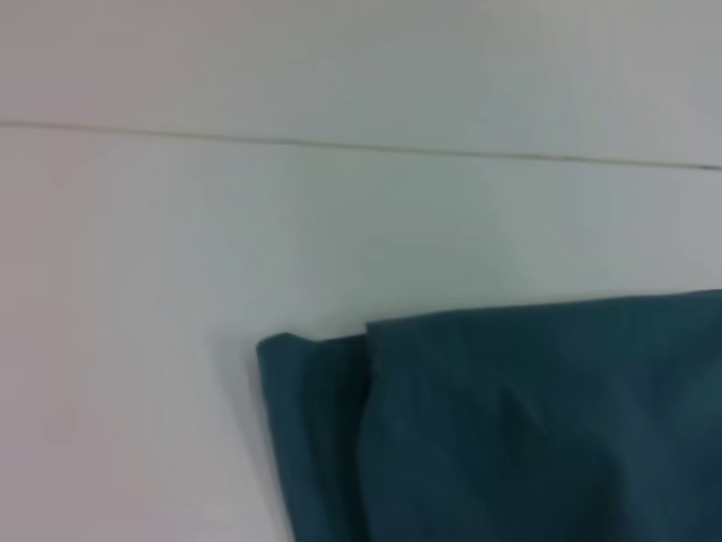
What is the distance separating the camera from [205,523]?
21.2 cm

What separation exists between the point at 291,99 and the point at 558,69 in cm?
19.9

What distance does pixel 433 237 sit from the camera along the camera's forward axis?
0.316 meters

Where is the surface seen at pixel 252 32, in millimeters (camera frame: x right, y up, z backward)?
(-53, 127, -361)

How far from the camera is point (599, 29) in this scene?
499mm

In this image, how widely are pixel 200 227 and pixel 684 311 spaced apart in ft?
0.776

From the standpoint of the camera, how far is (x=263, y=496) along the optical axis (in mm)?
221

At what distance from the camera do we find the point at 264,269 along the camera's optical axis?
274mm

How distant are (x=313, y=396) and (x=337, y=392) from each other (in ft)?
0.033

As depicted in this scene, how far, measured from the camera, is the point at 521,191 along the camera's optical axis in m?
0.358

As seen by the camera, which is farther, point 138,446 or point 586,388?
point 586,388

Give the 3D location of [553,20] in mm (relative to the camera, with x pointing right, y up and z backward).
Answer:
(139, 177, -483)

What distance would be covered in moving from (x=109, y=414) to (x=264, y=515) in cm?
5.9

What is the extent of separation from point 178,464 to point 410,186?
173 mm

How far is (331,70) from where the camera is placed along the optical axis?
36.5cm

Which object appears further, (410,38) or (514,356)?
(410,38)

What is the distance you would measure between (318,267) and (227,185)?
5.3cm

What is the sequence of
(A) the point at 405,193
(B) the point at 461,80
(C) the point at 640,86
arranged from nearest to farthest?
1. (A) the point at 405,193
2. (B) the point at 461,80
3. (C) the point at 640,86

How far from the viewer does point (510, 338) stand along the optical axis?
293 mm

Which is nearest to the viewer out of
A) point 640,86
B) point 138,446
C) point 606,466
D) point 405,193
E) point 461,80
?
point 138,446

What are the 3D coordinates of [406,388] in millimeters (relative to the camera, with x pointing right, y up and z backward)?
(20, -42, -256)

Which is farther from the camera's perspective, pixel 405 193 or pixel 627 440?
pixel 405 193

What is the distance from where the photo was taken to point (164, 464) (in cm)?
21.8
